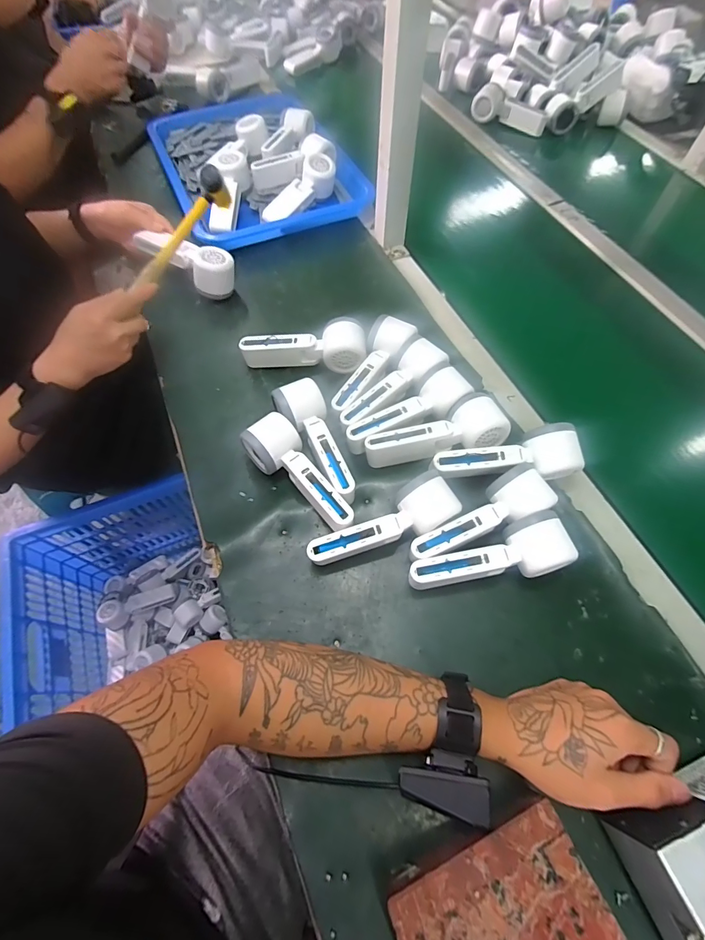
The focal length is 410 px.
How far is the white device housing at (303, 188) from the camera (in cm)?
72.4
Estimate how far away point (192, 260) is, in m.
0.609
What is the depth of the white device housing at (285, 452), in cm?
47.2
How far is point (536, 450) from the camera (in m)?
0.445
